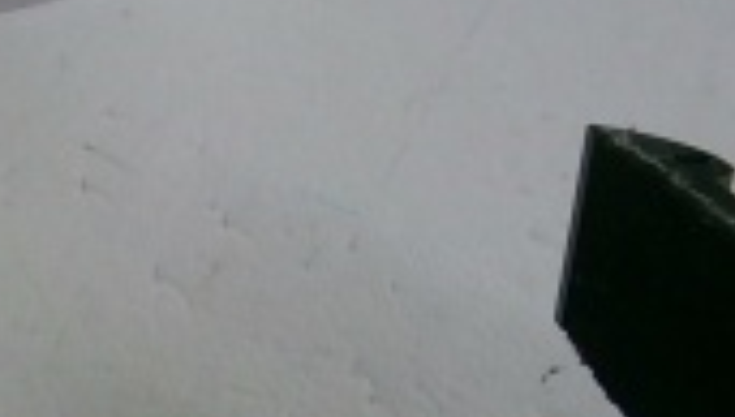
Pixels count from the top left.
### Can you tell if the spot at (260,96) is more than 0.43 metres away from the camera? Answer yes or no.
no

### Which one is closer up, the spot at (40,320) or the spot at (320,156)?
It looks like the spot at (40,320) is nearer.

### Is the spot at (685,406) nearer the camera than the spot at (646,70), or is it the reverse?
The nearer one is the spot at (685,406).

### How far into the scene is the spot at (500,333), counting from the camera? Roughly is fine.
Roughly 0.19 metres from the viewpoint.

